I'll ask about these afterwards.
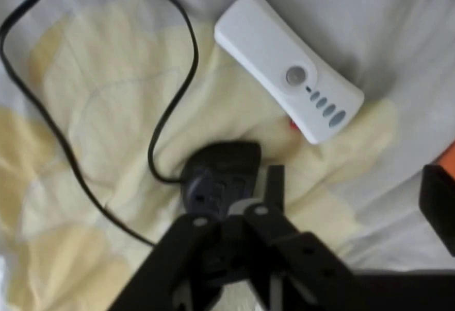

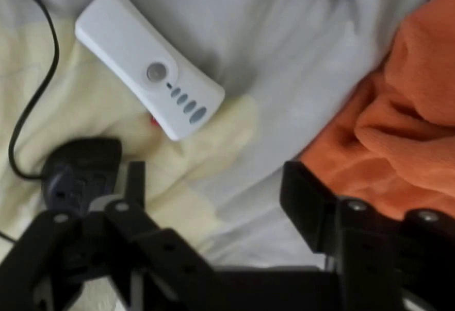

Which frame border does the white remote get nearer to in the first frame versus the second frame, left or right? right
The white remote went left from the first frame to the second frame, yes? yes
